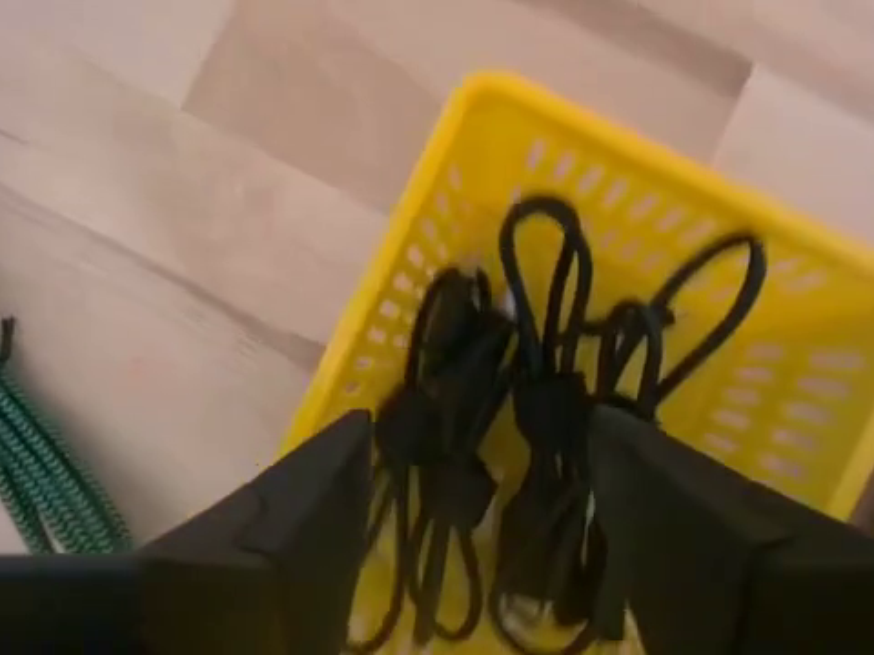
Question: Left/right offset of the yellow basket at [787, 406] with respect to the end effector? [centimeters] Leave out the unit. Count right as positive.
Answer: 8.2

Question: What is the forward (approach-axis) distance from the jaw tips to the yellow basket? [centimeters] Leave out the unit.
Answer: 3.9

